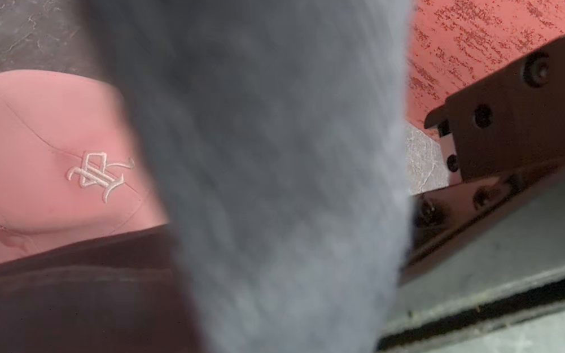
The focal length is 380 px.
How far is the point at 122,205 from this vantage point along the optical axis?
1.198 feet

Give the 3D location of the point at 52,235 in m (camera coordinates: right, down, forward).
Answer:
(-0.183, 0.046, 0.346)

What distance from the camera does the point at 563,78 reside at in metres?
0.086

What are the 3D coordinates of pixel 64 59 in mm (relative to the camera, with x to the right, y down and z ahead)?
(-236, -121, 478)

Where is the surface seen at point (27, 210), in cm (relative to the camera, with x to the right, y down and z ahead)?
(-19.4, 2.6, 33.4)

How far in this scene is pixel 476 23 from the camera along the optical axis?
51.9 centimetres

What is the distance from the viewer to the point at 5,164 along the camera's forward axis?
34.0 cm

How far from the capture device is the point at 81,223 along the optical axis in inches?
13.82

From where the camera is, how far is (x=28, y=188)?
1.126 ft

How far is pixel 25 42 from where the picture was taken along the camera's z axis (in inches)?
18.65

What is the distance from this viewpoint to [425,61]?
595 millimetres

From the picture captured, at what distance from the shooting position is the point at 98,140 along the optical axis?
0.379 m
